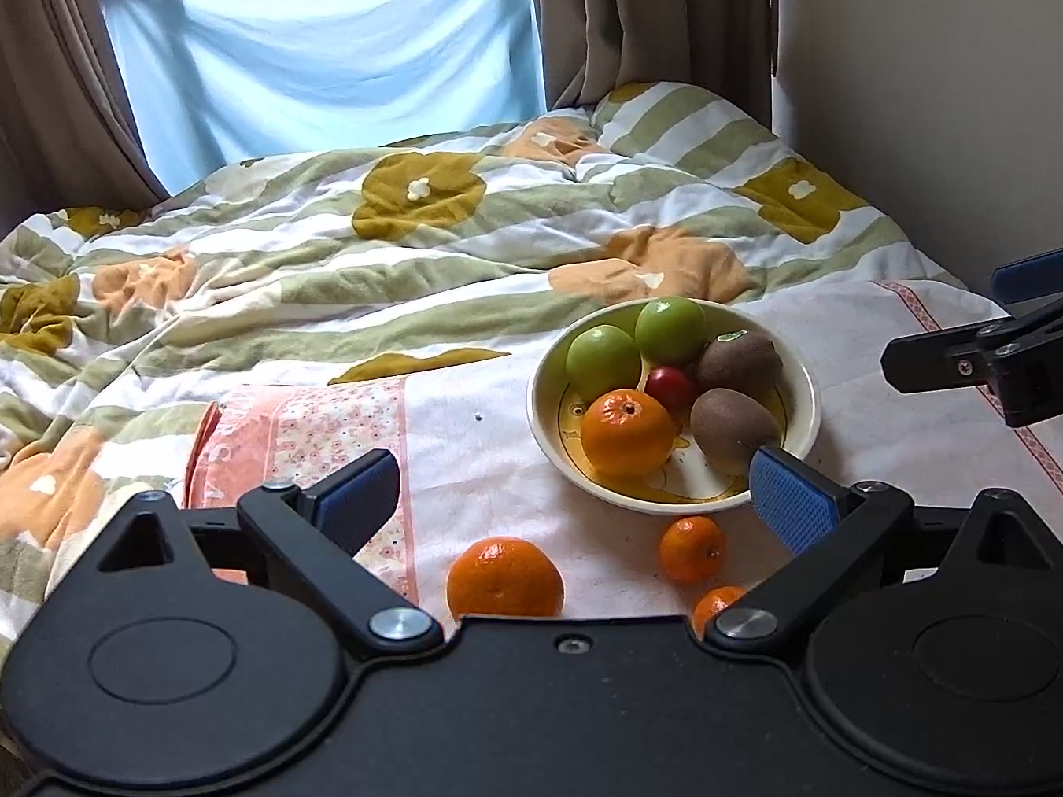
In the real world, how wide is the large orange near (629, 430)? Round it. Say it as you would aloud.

Six centimetres

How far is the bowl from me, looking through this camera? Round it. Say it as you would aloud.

Thirty-six centimetres

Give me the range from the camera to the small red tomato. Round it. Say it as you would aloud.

Forty centimetres

